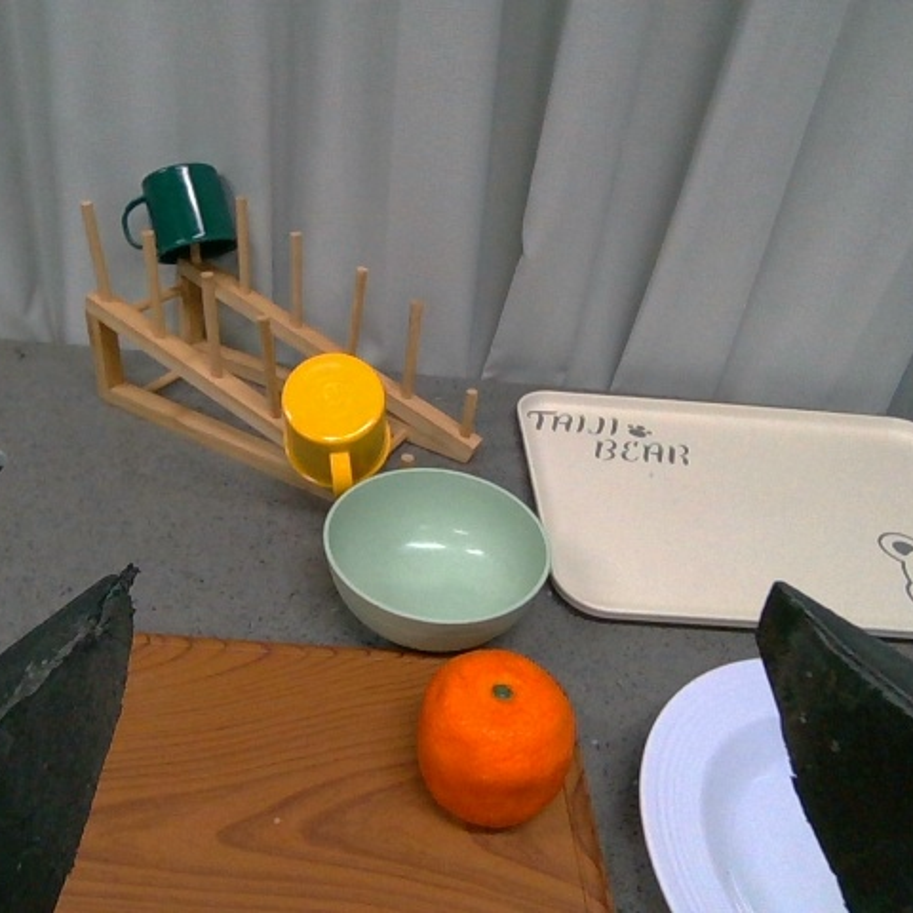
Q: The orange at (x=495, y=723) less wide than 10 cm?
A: Yes
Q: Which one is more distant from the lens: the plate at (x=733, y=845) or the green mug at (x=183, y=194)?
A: green mug
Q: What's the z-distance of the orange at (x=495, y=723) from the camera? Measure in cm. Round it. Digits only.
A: 33
